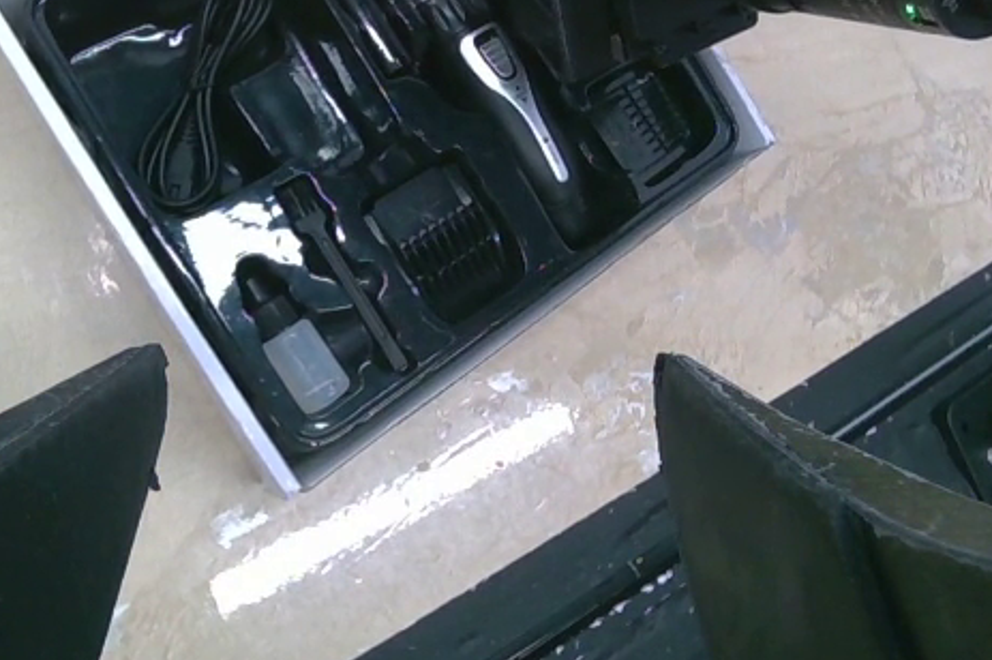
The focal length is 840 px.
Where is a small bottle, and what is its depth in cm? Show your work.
Location: (298, 352)
Endpoints: (247, 277), (331, 401)
Size in the image = √((331 − 247)² + (401 − 277)²) = 150 px
Actual size ≈ 5.4 cm
Depth = focal length × actual size ÷ size in the image = 840 × 5.4 ÷ 150 = 30.2 cm
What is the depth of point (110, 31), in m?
0.33
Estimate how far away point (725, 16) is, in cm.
30.9
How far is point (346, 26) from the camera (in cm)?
33.8
